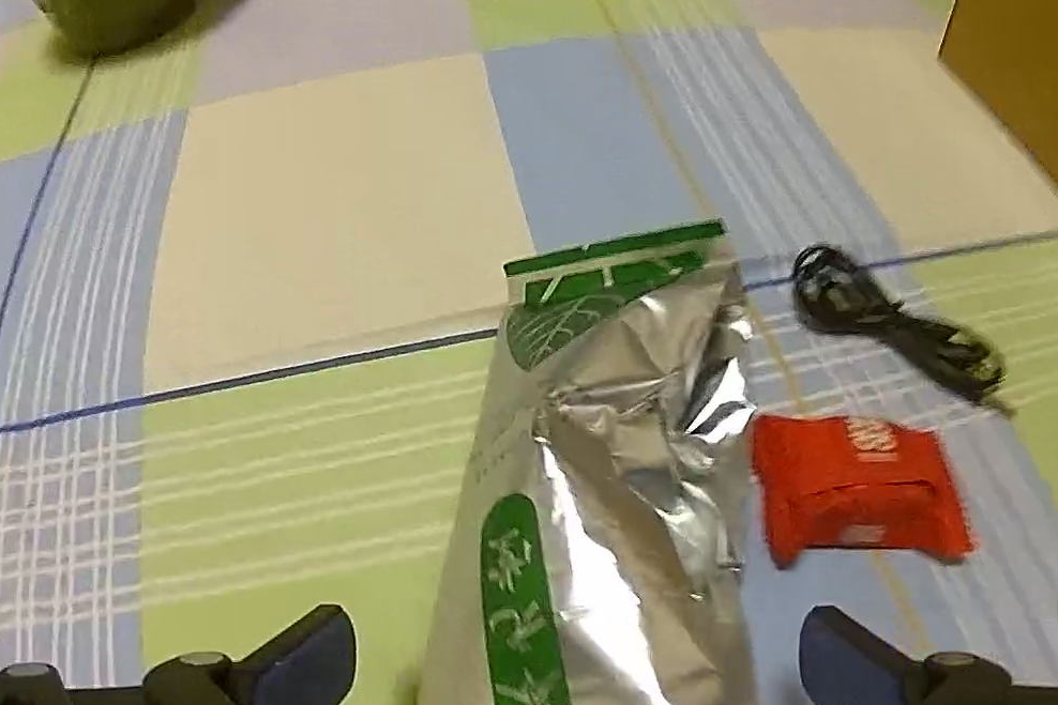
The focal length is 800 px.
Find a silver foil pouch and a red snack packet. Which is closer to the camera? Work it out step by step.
Silver foil pouch: at (585, 672), depth: about 11.5 cm
Red snack packet: at (852, 484), depth: about 21.4 cm
Depths: 11.5 < 21.4
Closer to the camera: silver foil pouch
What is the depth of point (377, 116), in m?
0.33
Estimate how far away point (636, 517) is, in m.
0.12
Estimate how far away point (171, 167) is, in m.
0.31
